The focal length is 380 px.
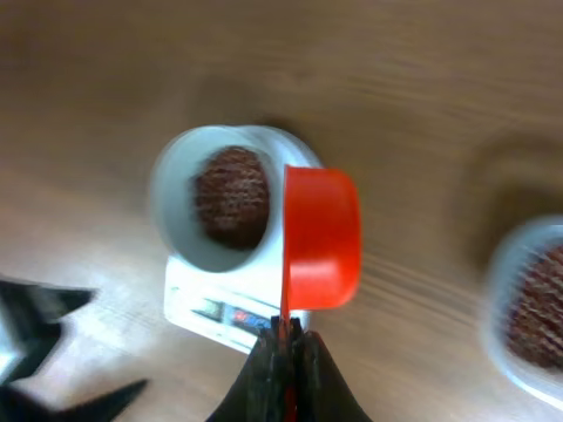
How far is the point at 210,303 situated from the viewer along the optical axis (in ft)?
1.301

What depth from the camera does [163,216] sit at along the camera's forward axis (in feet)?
1.110

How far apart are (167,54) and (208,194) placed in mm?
185

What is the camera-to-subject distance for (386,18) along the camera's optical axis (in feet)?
1.090

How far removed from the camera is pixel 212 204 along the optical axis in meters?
0.353

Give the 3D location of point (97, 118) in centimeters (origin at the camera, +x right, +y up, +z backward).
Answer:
(-22.4, 11.3, -47.2)

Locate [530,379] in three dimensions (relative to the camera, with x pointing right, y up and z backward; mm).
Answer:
(162, -109, -239)

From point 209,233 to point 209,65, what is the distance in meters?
0.183

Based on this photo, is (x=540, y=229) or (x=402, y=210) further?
(x=402, y=210)

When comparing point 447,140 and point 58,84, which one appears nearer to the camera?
point 447,140

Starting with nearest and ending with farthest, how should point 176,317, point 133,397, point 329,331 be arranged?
point 133,397 < point 329,331 < point 176,317

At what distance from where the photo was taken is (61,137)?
0.499 m

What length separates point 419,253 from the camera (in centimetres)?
33.0

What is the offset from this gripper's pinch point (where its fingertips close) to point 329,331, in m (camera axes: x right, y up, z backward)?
(0.043, -0.081, -0.271)

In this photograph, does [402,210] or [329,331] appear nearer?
[402,210]

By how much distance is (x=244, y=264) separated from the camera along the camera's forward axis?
11.84 inches

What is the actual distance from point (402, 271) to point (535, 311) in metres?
0.107

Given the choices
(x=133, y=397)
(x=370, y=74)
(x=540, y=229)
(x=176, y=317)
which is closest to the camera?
(x=540, y=229)

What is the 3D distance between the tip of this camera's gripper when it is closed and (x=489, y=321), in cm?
20.5

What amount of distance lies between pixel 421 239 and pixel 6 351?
0.300 metres

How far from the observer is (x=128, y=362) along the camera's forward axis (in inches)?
18.55

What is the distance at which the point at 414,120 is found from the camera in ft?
1.070

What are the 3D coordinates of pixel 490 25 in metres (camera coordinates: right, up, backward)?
(0.171, 0.151, -0.300)

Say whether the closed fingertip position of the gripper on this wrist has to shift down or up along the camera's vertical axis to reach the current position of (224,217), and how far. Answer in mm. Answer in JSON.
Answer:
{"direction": "up", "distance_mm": 29}

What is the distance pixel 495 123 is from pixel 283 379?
1.000 feet

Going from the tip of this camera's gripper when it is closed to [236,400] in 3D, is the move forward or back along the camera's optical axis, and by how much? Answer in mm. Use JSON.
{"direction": "back", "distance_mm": 34}

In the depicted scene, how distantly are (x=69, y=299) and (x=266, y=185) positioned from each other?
0.623ft
